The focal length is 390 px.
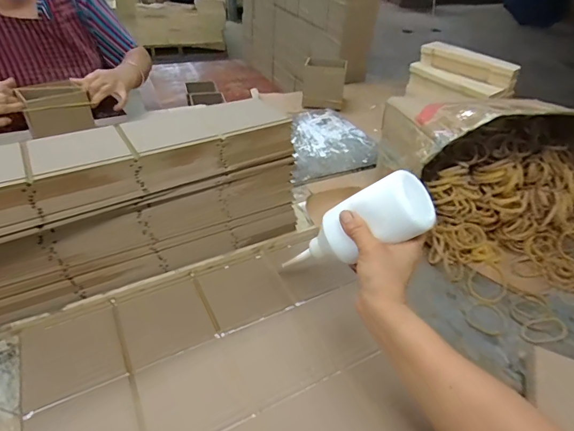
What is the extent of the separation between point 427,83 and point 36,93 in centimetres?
93.8

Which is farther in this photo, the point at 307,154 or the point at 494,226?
the point at 307,154

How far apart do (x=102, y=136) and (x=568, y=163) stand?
0.718 metres

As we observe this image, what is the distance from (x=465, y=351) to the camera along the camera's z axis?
48.7 cm

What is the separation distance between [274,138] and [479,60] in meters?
0.693

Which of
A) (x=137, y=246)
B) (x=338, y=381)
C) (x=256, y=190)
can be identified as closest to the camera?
(x=338, y=381)

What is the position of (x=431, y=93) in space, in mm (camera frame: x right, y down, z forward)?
(387, -326, 1048)

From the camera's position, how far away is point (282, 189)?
60.1cm

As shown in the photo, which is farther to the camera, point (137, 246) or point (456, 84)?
point (456, 84)

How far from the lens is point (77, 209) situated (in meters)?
0.446

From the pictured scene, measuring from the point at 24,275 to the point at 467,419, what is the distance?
19.40 inches

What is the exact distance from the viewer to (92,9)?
95.9 cm

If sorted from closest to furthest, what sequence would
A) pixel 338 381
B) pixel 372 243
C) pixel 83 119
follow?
pixel 372 243, pixel 338 381, pixel 83 119

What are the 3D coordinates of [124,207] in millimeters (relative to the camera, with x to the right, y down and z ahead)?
(-197, -10, 475)

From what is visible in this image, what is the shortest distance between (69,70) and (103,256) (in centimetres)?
67.7

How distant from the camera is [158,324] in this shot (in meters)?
0.496

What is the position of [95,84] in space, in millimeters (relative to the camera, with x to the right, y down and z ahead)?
(-410, -281, 836)

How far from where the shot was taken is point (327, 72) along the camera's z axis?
1.050 meters

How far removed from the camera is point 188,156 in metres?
0.493

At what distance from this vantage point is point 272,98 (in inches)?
42.25

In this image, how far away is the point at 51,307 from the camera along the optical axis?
1.638 ft

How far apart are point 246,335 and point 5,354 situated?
0.941 feet
